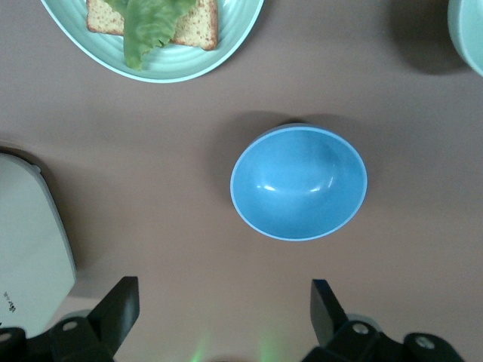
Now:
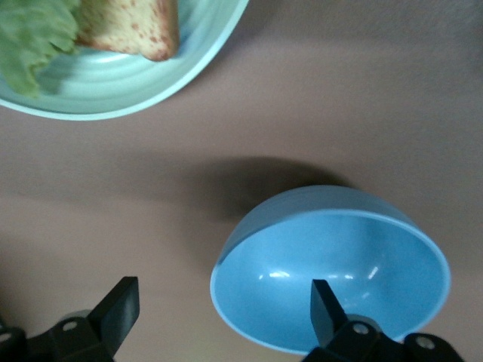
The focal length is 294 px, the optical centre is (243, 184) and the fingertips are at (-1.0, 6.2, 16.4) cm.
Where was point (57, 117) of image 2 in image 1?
[146, 80]
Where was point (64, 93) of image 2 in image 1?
[151, 69]
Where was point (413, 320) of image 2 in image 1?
[348, 214]
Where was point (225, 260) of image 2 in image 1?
[238, 166]
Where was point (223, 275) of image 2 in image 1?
[237, 179]
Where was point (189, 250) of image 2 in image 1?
[212, 179]
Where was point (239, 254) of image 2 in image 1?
[247, 164]
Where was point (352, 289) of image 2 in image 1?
[317, 197]
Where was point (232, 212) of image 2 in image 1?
[242, 148]
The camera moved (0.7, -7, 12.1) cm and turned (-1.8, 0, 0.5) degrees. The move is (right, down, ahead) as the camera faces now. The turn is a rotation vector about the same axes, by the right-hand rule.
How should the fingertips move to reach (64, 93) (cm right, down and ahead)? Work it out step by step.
Match in image 1: (151, 69)
Lens distortion: small
Corrected for the turn = (151, 69) rotated by (1.8, 0, -0.5) degrees = (149, 59)
Parallax in x = 149 - 64 = 85 px
Pixels from centre = 149 - 243 = -94 px
Depth = (focal length · move right - pixels from centre · move ahead) / parallax = (294 · 0.7 - (-94) · 12.1) / 85 = (205.8 - (-1137.4)) / 85 = 1343.2 / 85 = 15.8 cm
Right of the camera = (x - centre x) · depth / focal length = (64 - 243) · 15.8 / 294 = -9.6 cm
Down from the camera = (y - centre y) · depth / focal length = (93 - 184) · 15.8 / 294 = -4.9 cm
Offset = (right, down, depth) - fingertips = (-9.6, -4.9, 15.8) - (-1.0, 6.2, 16.4) = (-8.6, -11.1, -0.6) cm
Between the fingers? no
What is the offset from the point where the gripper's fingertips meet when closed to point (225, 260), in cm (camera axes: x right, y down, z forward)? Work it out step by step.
Match in image 1: (238, 166)
Lens distortion: small
Corrected for the turn = (238, 166) rotated by (1.8, 0, -0.5) degrees = (238, 157)
Parallax in y = 157 - 260 = -103 px
Pixels from centre = 157 - 184 = -27 px
Depth = (focal length · move down - pixels from centre · move ahead) / parallax = (294 · (-7) - (-27) · 12.1) / (-103) = (-2058 - (-326.7)) / (-103) = -1731.3 / (-103) = 16.8 cm
Right of the camera = (x - centre x) · depth / focal length = (225 - 243) · 16.8 / 294 = -1.0 cm
Down from the camera = (y - centre y) · depth / focal length = (260 - 184) · 16.8 / 294 = 4.3 cm
Offset = (right, down, depth) - fingertips = (-1.0, 4.3, 16.8) - (-1.0, 6.2, 16.4) = (0.0, -1.9, 0.4) cm
Between the fingers? no
